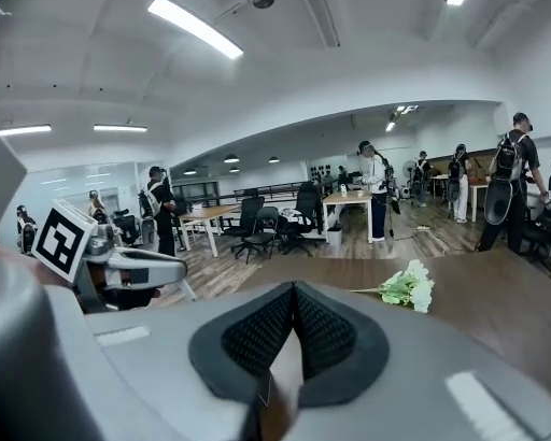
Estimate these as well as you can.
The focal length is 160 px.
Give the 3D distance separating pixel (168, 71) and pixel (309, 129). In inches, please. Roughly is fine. It comes to 182 inches.
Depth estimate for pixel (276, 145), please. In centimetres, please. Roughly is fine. Looks like 587 centimetres.
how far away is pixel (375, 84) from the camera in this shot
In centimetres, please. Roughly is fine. Approximately 168 centimetres.
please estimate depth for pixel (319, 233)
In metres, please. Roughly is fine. Depth: 2.93 metres.
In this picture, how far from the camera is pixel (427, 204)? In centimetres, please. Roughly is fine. It's about 341 centimetres away.
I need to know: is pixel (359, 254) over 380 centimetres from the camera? no
